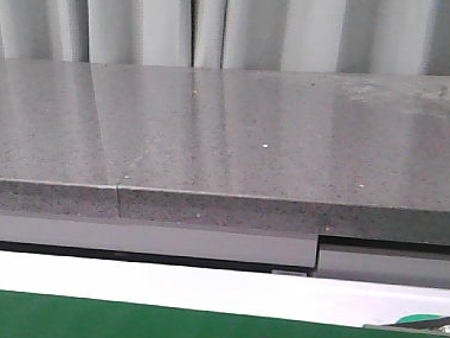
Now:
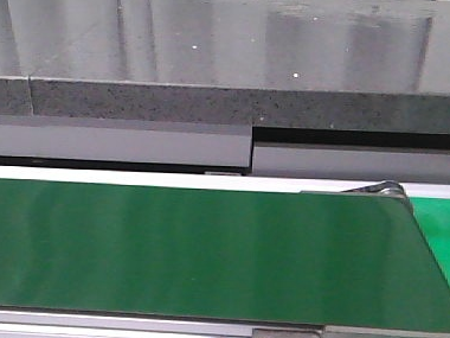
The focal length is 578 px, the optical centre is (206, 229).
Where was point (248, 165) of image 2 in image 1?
[313, 265]
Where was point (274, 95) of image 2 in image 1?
[339, 208]
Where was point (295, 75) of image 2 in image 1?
[360, 185]
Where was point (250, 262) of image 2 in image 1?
out of view
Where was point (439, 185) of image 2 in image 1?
out of view
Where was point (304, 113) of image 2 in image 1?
[368, 225]
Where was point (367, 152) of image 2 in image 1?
[430, 260]
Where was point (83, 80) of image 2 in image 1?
[163, 190]
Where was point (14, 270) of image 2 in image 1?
out of view
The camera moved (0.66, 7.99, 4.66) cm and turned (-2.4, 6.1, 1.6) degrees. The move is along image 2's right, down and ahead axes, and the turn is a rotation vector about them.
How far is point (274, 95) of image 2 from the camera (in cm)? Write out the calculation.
In image 1: (339, 208)
Lens distortion: small
With the camera's turn undone = (339, 208) rotated by (2.4, -6.1, -1.6) degrees = (275, 181)
Disparity in y = 181 - 95 = 86 px
Pixels from centre = 181 - 229 = -48 px
Depth = (focal length * move down - pixels from centre * move ahead) / disparity = (578 * 7.99 - (-48) * 4.66) / 86 = (4618.22 - (-223.68)) / 86 = 4841.9 / 86 = 56.3 cm
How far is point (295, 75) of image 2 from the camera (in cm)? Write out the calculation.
In image 1: (360, 185)
Lens distortion: small
With the camera's turn undone = (360, 185) rotated by (2.4, -6.1, -1.6) degrees = (295, 158)
Disparity in y = 158 - 75 = 83 px
Pixels from centre = 158 - 229 = -71 px
Depth = (focal length * move down - pixels from centre * move ahead) / disparity = (578 * 7.99 - (-71) * 4.66) / 83 = (4618.22 - (-330.86)) / 83 = 4949.08 / 83 = 59.6 cm
